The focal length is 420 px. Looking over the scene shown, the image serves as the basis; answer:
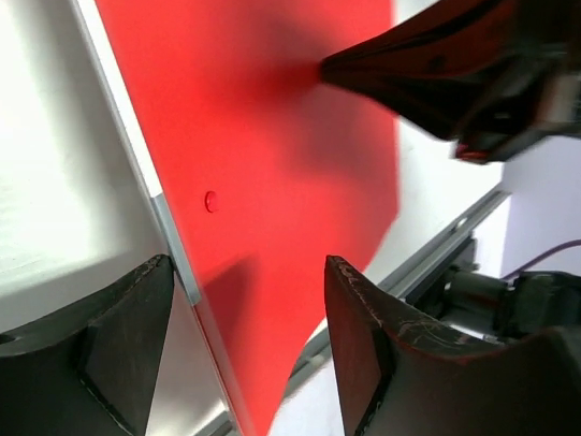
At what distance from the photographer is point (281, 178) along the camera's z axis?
0.223m

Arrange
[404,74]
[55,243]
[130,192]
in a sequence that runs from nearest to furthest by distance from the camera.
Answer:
[55,243], [130,192], [404,74]

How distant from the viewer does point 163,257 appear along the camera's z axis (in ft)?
0.450

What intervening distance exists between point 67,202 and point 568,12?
0.594ft

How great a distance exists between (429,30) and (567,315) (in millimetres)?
317

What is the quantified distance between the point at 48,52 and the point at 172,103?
4.4 centimetres

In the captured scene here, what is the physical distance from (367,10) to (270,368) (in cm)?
22.3

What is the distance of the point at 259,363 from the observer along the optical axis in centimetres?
22.5

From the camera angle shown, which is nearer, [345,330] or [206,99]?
[345,330]

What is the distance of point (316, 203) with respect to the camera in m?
0.254

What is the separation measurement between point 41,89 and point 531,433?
0.147m

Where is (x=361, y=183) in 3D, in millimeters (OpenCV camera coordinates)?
(49, -24, 296)

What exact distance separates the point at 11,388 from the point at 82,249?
10.4cm

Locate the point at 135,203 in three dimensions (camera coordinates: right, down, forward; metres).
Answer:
(-0.061, -0.006, 0.163)

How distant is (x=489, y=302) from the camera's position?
43.8 centimetres

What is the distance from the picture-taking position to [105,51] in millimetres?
129

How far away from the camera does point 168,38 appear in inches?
5.96

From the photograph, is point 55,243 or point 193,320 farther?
point 193,320

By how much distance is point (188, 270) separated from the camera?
6.45 inches

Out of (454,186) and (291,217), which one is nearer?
(291,217)

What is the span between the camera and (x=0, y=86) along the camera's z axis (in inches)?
4.67

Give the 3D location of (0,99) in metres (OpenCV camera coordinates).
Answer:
(-0.086, -0.035, 0.119)

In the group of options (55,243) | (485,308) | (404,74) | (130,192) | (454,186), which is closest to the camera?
(55,243)
